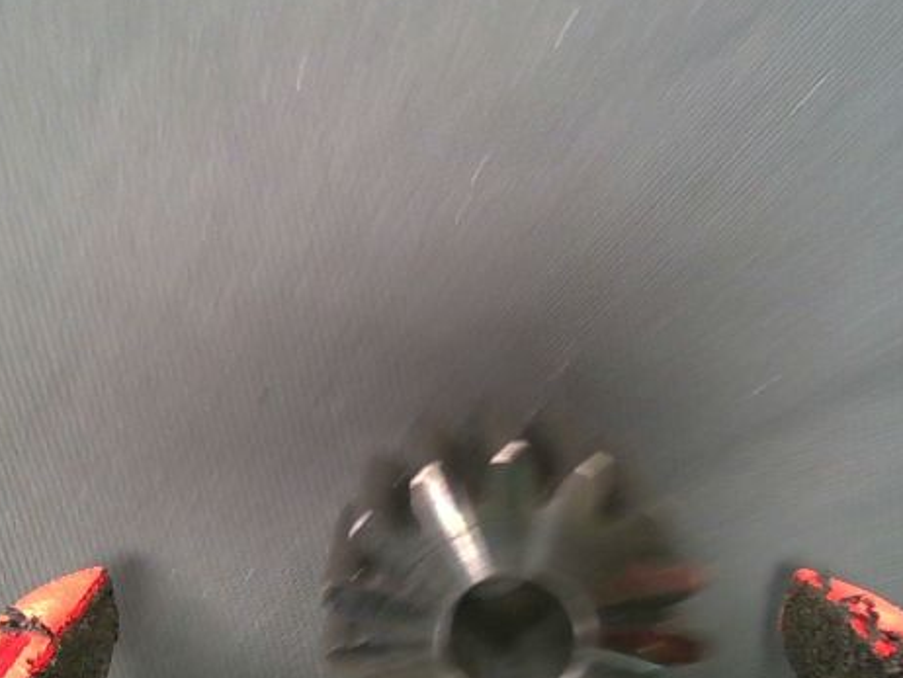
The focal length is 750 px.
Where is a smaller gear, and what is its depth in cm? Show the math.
Location: (513, 532)
Opposite edges: (323, 637), (688, 599)
Apparent size = √((688 − 323)² + (637 − 599)²) = 367 px
True size ≈ 3.9 cm
Distance from the camera = focal length × true size / apparent size = 750 × 3.9 / 367 = 8.0 cm
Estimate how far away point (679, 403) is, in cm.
9.8
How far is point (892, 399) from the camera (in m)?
0.10
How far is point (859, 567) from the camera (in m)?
0.10
